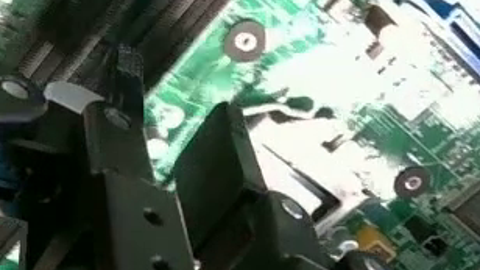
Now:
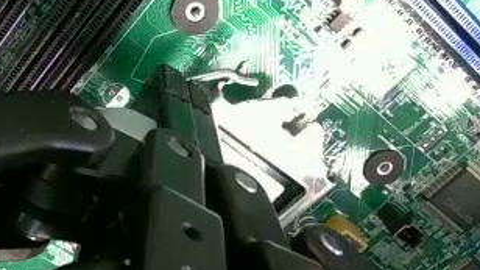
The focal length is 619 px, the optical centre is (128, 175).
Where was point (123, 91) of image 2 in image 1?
[177, 112]
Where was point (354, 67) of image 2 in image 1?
[388, 92]
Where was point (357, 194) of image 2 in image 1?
[386, 206]
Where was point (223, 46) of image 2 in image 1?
[269, 72]
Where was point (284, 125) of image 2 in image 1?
[323, 144]
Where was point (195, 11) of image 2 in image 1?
[246, 42]
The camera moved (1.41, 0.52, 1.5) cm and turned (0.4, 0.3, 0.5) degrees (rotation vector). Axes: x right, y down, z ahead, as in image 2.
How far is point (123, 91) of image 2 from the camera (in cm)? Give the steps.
Match in image 1: (177, 112)
Lens distortion: small
Corrected for the turn = (177, 112) rotated by (-0.4, -0.3, -0.5) degrees = (173, 116)
Parallax in x = 173 − 123 = 50 px
Pixels from centre = 173 − 128 = 45 px
Depth = (focal length × move right − pixels from centre × move ahead) / parallax = (619 × 1.41 − 45 × 1.5) / 50 = (872.79 − 67.5) / 50 = 805.29 / 50 = 16.1 cm
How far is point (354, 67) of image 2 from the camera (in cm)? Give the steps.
Match in image 1: (388, 92)
Lens distortion: small
Corrected for the turn = (388, 92) rotated by (-0.4, -0.3, -0.5) degrees = (383, 94)
Parallax in x = 383 − 354 = 29 px
Pixels from centre = 383 − 128 = 255 px
Depth = (focal length × move right − pixels from centre × move ahead) / parallax = (619 × 1.41 − 255 × 1.5) / 29 = (872.79 − 382.5) / 29 = 490.29 / 29 = 16.9 cm
